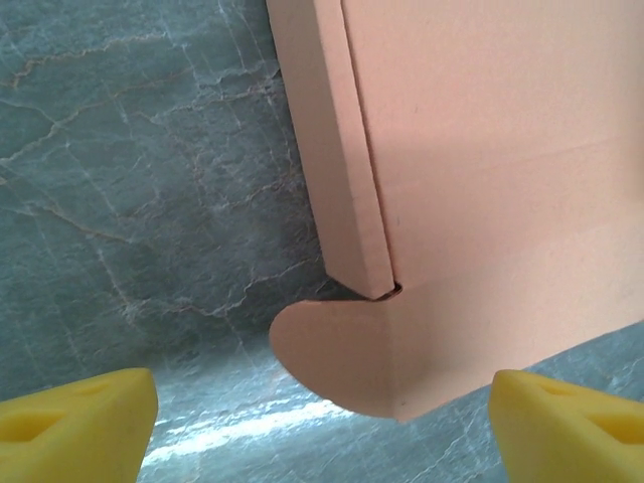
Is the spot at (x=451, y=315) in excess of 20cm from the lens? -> no
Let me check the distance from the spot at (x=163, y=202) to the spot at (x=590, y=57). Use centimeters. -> 12.8
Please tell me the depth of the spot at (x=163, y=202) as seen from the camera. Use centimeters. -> 11.5
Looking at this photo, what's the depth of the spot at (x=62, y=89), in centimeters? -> 10.5
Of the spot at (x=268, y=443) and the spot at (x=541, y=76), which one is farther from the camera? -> spot at (x=268, y=443)
